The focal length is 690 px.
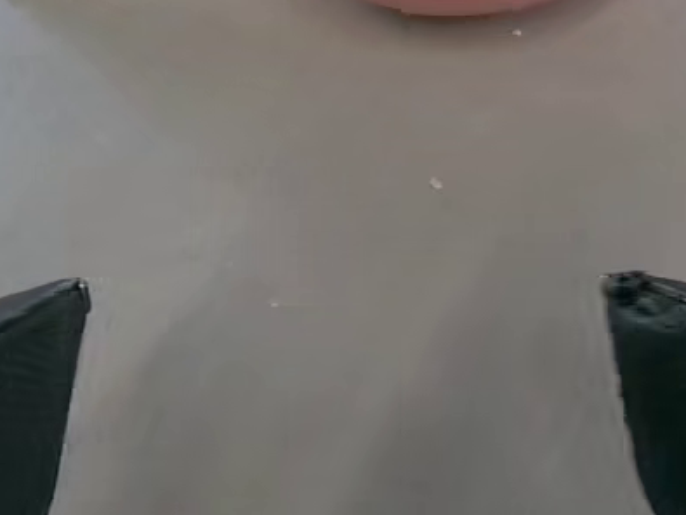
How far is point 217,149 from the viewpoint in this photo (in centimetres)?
17.5

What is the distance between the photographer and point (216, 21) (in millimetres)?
210

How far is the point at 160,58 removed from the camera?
0.663ft

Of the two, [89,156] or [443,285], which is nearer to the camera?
[443,285]

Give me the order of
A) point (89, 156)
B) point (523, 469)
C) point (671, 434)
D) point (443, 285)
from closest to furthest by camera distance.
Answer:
point (671, 434) < point (523, 469) < point (443, 285) < point (89, 156)

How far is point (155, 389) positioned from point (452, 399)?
0.056m

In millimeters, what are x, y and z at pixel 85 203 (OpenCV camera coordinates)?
(-65, -14, 169)

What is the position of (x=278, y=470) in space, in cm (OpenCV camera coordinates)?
(-1.1, 3.7, 11.9)

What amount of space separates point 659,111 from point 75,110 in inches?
6.06

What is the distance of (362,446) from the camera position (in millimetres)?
122

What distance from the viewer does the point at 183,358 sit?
0.446 feet

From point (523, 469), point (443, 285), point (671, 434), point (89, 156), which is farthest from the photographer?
point (89, 156)

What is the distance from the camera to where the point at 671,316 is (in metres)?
0.087

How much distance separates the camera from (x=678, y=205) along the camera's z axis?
149 mm

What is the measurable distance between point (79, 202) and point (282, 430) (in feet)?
0.278

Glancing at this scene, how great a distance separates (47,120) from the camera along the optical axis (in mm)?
191

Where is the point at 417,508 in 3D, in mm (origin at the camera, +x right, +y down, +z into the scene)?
(12, 41, 113)

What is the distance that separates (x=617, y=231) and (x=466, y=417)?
5.3 centimetres

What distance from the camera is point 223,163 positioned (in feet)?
0.564

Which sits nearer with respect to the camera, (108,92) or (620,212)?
(620,212)

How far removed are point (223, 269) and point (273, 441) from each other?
0.143 ft

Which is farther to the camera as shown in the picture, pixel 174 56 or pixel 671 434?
pixel 174 56

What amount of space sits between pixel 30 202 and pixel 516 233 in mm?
120
